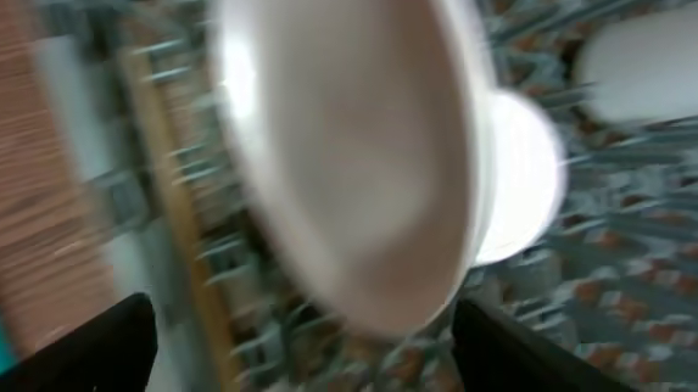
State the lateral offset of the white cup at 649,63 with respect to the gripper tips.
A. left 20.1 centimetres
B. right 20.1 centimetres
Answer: B
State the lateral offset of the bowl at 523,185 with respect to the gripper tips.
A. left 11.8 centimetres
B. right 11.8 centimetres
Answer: B
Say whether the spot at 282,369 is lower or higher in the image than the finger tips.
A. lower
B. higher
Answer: A
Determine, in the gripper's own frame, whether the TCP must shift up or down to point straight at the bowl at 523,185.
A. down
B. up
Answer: A
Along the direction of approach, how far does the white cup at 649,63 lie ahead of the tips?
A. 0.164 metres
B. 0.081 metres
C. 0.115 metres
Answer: A
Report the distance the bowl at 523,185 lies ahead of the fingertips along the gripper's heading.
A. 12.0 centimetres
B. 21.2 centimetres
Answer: A
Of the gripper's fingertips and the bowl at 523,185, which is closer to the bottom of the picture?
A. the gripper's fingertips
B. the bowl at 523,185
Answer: A
